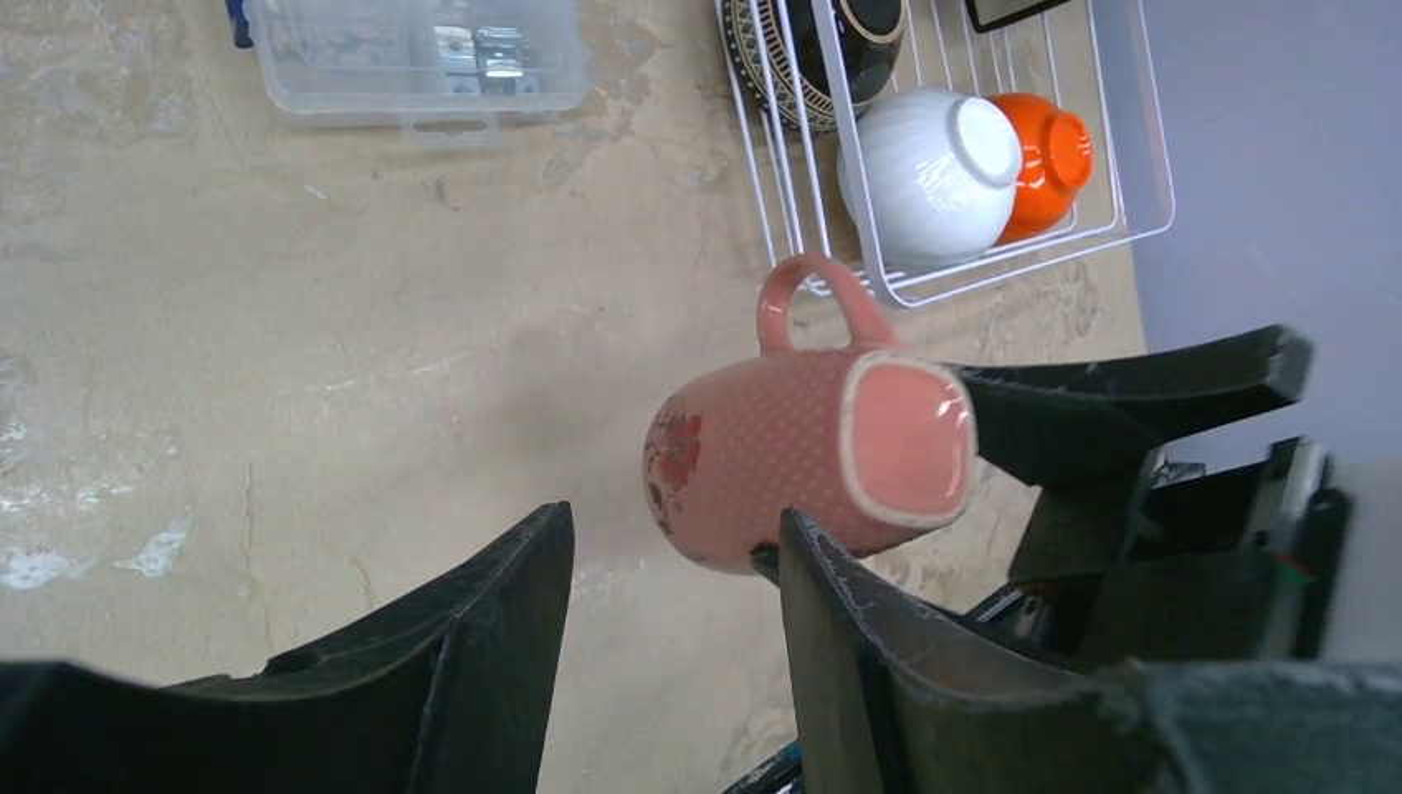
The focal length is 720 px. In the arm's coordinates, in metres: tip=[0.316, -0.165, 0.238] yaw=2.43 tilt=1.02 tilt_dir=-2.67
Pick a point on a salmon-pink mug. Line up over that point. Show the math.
Salmon-pink mug: at (820, 430)
Where the gripper would land: (440, 476)
Gap right in the image ≈ 0.059 m
Gap up in the image ≈ 0.019 m
Image right, in the arm's axes = (cos(yaw), sin(yaw)) = (cos(2.43), sin(2.43)) = (-0.757, 0.653)
Image up, in the arm's axes = (-sin(yaw), cos(yaw)) = (-0.653, -0.757)
Move = gap right × image right + gap up × image up = 0.059 × (-0.757, 0.653) + 0.019 × (-0.653, -0.757) = (-0.057, 0.024) m
Target = tip + move = (0.316, -0.165) + (-0.057, 0.024) = (0.259, -0.141) m
Length of the move = √((-0.057)² + 0.024²) = 0.062 m
Lined up to begin with (within 0.02 m)? 0.062 ≥ 0.02, so no
